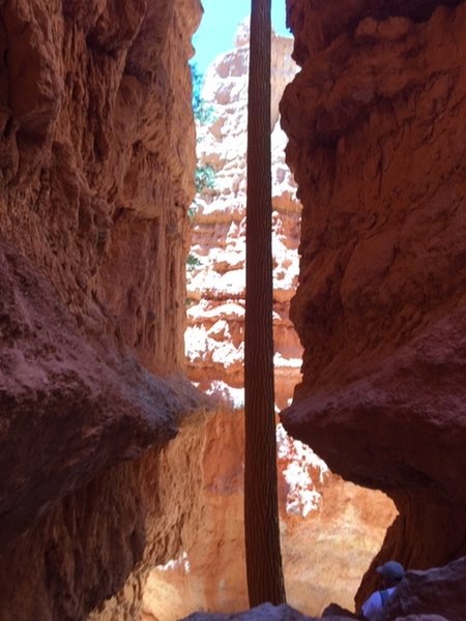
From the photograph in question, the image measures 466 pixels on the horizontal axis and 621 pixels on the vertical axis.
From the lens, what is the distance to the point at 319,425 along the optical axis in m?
3.57

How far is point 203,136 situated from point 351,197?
18268 mm

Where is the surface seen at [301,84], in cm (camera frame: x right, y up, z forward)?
(61, 199, 482)

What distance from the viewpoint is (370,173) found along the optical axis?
165 inches

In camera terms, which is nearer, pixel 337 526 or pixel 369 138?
pixel 369 138

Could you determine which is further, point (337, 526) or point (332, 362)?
point (337, 526)

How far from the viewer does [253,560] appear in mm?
4941

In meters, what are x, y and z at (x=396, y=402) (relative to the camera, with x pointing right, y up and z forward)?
(0.86, -0.48, 2.89)

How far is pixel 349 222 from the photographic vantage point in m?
4.34

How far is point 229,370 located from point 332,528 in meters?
5.29

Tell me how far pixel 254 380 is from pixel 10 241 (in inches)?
121

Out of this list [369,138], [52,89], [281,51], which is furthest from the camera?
[281,51]

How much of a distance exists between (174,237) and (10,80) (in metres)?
5.48

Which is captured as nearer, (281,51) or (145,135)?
(145,135)

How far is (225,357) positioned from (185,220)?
25.9 ft

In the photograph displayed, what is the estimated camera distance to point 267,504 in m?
5.11

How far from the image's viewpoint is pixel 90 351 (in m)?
3.45

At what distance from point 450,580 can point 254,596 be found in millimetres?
2723

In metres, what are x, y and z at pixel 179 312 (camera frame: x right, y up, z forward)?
(-0.85, -0.02, 8.73)

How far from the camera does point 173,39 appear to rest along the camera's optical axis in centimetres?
763

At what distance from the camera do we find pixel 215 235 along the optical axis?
1920 cm

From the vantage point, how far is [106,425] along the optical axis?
3297mm

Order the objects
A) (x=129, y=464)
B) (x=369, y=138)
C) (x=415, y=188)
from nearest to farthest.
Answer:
1. (x=415, y=188)
2. (x=369, y=138)
3. (x=129, y=464)
